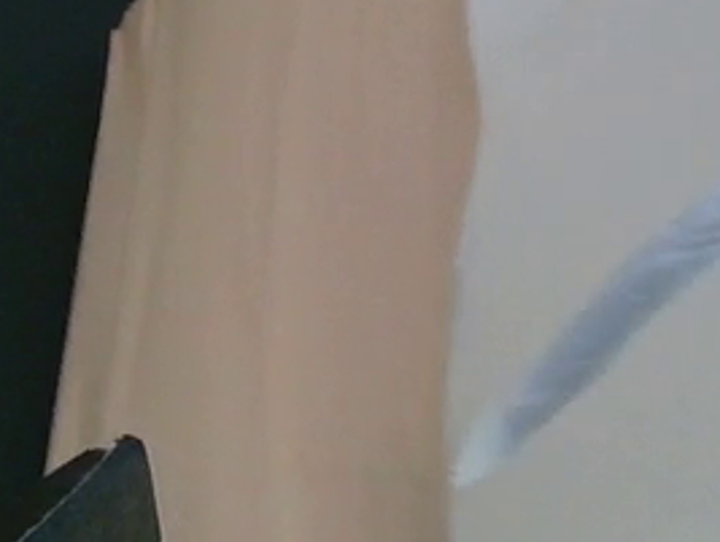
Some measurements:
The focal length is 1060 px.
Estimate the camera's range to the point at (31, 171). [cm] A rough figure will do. Its depth is about 36 centimeters.
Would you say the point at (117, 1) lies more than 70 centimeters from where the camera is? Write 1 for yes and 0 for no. 0
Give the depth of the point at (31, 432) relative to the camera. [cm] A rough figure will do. The point at (31, 432) sits about 35 centimeters away.
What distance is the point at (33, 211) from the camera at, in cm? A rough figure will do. Approximately 36 centimeters.
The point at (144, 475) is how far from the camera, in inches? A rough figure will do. Approximately 4 inches.
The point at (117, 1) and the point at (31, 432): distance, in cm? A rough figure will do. Best guess: 15 centimeters.
